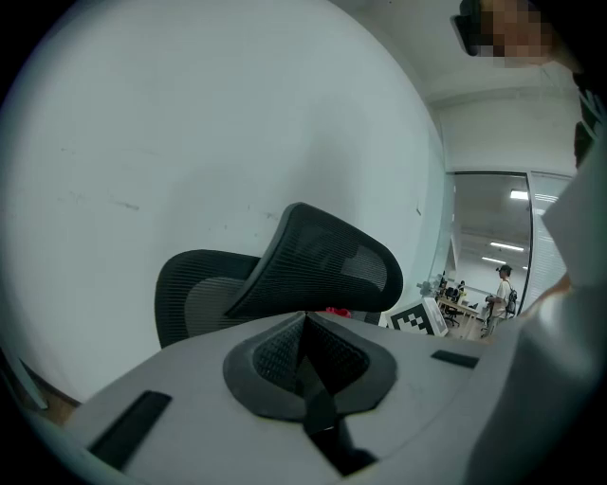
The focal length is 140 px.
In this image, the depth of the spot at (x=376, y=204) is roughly 46.8 cm.
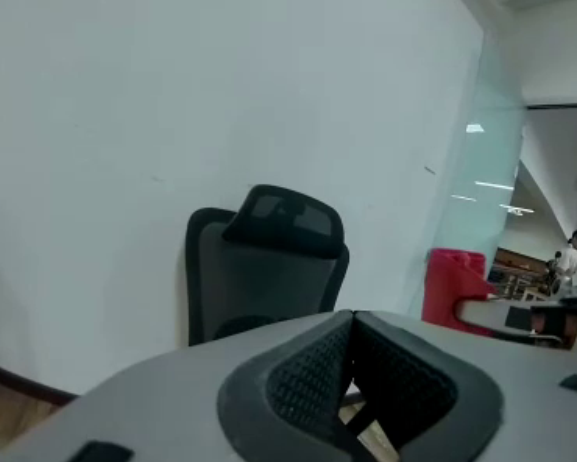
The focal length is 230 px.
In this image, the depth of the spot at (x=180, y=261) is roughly 74.8 cm.
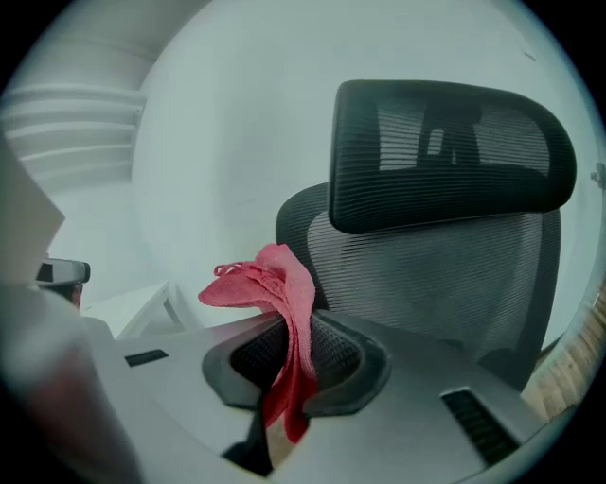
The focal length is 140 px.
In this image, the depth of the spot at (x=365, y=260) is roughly 17.3 cm.
